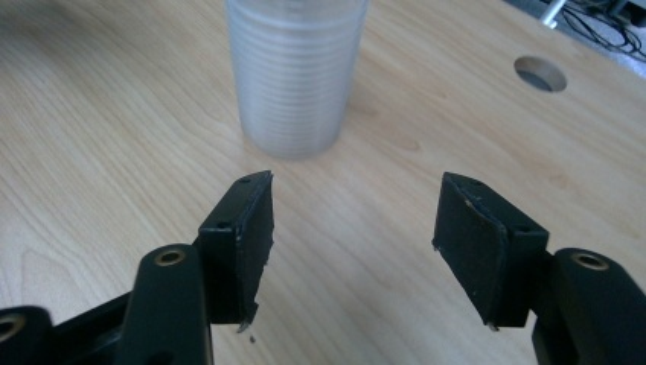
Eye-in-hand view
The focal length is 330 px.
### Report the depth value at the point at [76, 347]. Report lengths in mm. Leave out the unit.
61

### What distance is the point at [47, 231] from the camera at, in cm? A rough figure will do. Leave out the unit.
18

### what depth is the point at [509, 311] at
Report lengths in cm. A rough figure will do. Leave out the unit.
7

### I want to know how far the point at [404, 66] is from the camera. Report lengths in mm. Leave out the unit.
290

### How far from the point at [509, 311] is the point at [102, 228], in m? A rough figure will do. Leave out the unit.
0.20

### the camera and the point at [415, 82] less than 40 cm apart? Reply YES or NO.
YES

